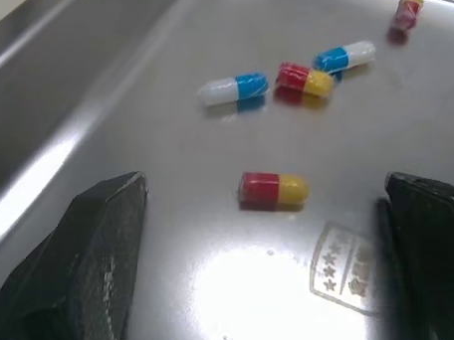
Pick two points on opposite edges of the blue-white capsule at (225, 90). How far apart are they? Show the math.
Actual span ~ 2.2 cm
Edge pixels: (198, 96), (267, 82)
Span in pixels = sqrt((267 - 198)**2 + (96 - 82)**2) = 70 px
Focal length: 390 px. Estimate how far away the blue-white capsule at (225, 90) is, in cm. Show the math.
Distance from the camera = focal length * actual span / span in pixels = 390 * 2.2 / 70 = 12.3 cm
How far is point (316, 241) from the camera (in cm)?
9.7
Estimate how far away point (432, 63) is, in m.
0.14
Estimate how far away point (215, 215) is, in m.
0.10
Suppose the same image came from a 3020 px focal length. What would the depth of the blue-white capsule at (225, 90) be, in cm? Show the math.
Distance from the camera = focal length * actual span / span in pixels = 3020 * 2.2 / 70 = 94.9 cm
